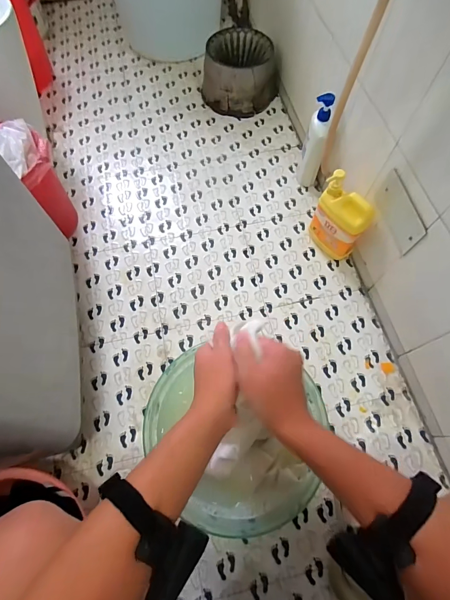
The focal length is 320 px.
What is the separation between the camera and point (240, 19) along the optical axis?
144.6 centimetres

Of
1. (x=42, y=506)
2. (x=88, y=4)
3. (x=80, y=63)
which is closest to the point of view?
(x=42, y=506)

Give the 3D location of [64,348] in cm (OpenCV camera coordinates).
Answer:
(-35.5, 10.7, 71.2)

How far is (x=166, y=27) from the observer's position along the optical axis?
1343 millimetres

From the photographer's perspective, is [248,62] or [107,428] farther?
[248,62]

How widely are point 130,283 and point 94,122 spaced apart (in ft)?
2.341

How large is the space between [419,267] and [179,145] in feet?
2.962

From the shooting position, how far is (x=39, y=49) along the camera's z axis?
1.265 meters

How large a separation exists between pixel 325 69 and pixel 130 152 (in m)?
0.685

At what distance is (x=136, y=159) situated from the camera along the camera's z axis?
45.02 inches

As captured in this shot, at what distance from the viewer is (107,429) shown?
0.793 meters

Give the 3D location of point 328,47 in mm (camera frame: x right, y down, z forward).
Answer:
(282, -687, 872)

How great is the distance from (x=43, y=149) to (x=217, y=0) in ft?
3.495

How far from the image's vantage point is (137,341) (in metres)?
0.886

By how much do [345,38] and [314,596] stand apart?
1.294m

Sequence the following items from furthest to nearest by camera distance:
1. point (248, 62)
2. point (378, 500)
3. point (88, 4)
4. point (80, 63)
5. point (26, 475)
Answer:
point (88, 4), point (80, 63), point (248, 62), point (26, 475), point (378, 500)

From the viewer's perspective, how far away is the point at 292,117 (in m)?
1.205

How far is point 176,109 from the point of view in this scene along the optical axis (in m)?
1.241

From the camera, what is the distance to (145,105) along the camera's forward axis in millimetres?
1254

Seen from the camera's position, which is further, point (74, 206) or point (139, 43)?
point (139, 43)

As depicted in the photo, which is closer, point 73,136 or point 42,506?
point 42,506

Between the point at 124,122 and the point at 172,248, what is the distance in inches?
23.52

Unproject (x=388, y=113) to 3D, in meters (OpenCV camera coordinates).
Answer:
(0.359, -0.410, 0.704)
